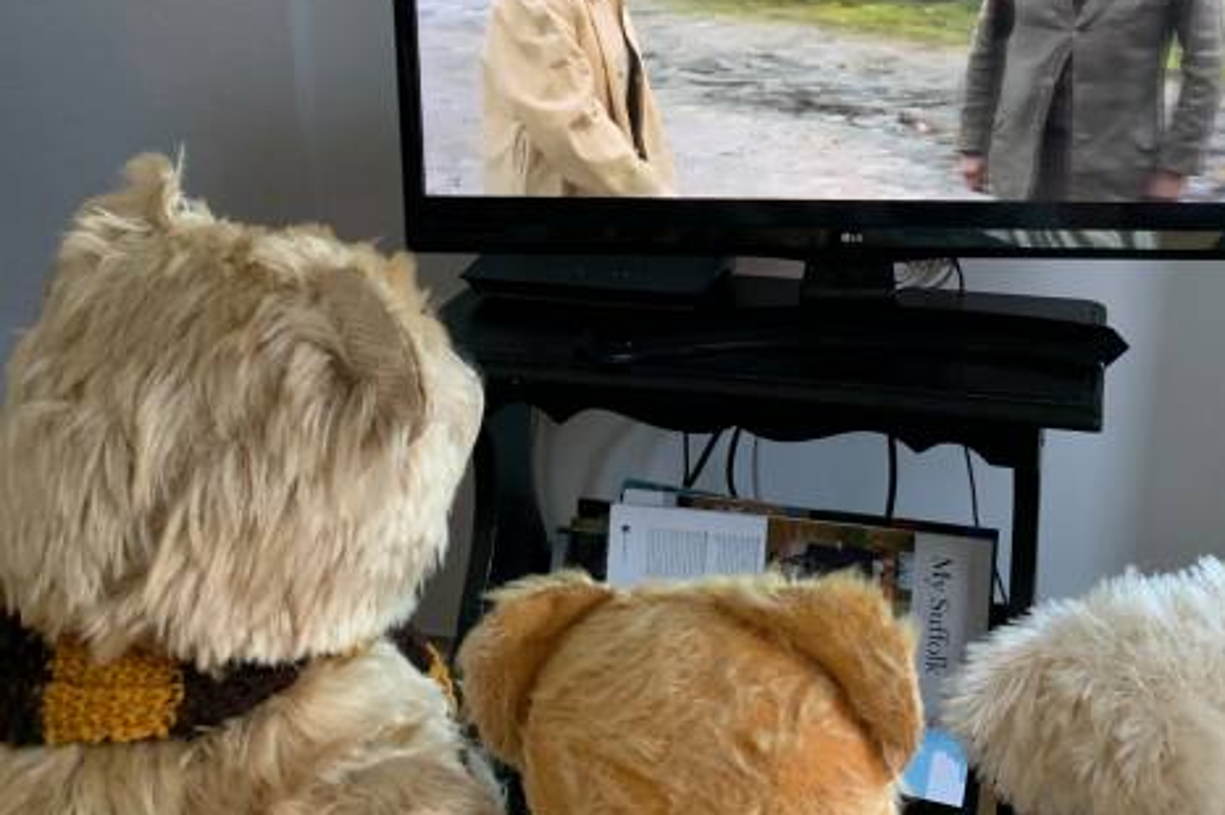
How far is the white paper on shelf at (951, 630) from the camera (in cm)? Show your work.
Endpoints: (951, 528), (933, 719)
True size ≈ 19.0 cm
Size in pixels = sqrt((951 - 933)^2 + (719 - 528)^2) = 192 px
Focal length ≈ 1560 px
Distance from the camera = focal length * true size / size in pixels = 1560 * 19.0 / 192 = 154.4 cm
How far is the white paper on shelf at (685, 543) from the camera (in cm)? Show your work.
Endpoints: (606, 543), (767, 554)
True size ≈ 16.3 cm
Size in pixels = sqrt((767 - 606)^2 + (554 - 543)^2) = 161 px
Distance from the camera = focal length * true size / size in pixels = 1560 * 16.3 / 161 = 157.9 cm
